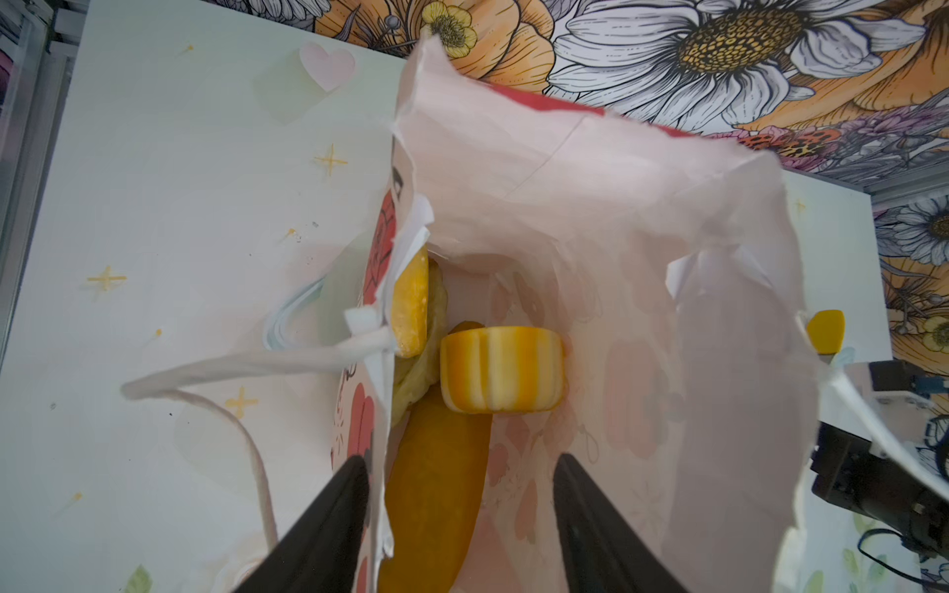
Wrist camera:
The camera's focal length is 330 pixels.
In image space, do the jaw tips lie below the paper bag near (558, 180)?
yes

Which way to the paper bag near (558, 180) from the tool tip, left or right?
right

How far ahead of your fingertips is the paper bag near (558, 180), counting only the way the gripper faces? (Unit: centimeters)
approx. 6.3 cm

